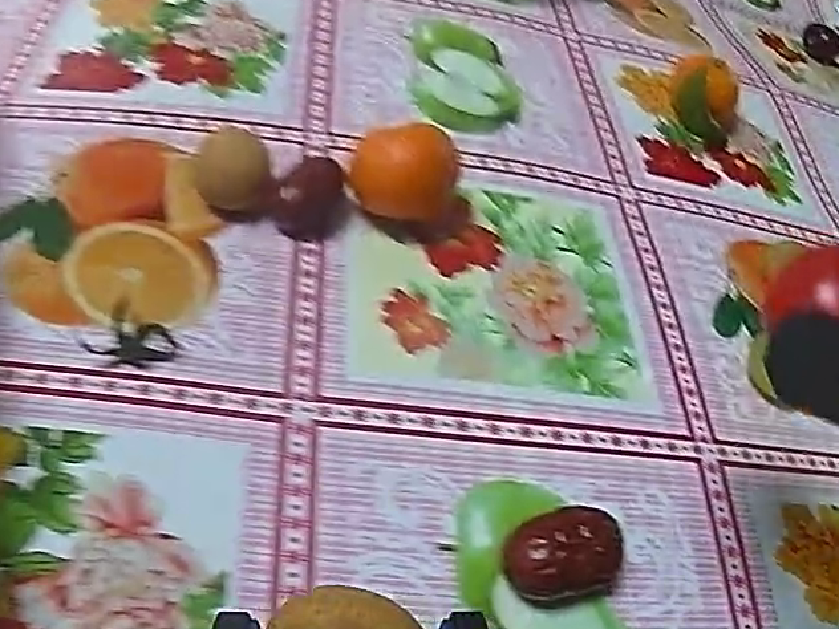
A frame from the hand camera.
If the photo were rotated a quarter turn counterclockwise, would the red date end up nearer the top or bottom?
Top
Excluding the object nearer the left edge of the view, which one remains, the orange at pixel x=405, y=167 or the red date?
The red date
